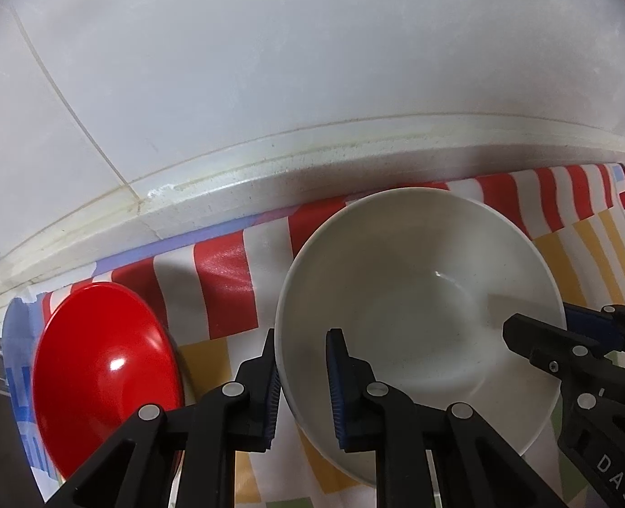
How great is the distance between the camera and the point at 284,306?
0.101 metres

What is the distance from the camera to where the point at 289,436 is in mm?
132

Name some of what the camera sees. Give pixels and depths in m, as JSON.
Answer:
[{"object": "white wall", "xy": [307, 71], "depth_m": 0.126}, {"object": "white bowl", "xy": [415, 302], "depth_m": 0.137}, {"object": "red bowl", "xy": [104, 374], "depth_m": 0.130}]

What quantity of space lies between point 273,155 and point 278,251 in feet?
0.203

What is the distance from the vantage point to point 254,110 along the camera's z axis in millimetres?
140

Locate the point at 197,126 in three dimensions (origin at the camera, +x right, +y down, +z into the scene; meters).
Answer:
(-0.065, -0.074, 0.139)

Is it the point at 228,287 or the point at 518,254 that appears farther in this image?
the point at 228,287

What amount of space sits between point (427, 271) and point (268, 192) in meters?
0.110

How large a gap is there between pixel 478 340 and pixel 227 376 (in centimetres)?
14.5

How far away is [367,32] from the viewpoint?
0.109 meters

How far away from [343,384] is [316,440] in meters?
0.025

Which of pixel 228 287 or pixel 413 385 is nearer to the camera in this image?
pixel 413 385

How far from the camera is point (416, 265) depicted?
138 millimetres

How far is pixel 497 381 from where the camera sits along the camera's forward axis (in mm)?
106

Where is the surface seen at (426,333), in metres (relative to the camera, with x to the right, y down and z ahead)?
(0.059, 0.041, 0.132)

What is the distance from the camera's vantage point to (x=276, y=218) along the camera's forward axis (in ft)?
0.588

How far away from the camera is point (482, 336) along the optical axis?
12.3 centimetres

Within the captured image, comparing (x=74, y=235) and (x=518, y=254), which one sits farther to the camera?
(x=74, y=235)
